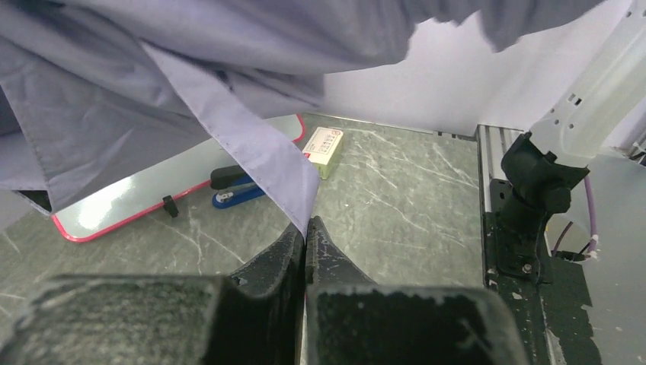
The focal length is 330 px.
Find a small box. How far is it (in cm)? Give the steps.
Location: (323, 145)
Opposite edges: (306, 143), (335, 157)
Size in the image = sqrt((335 - 306)^2 + (157 - 143)^2) = 32 px
True size ≈ 6.0 cm
Depth = focal length * true size / size in the image = 330 * 6.0 / 32 = 61.9 cm
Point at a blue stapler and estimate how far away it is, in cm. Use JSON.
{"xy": [236, 192], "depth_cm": 54.4}
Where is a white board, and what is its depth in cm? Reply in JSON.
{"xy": [138, 190], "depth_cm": 50.0}
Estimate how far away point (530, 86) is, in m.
0.635
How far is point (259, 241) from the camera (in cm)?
48.8
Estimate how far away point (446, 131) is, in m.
0.751
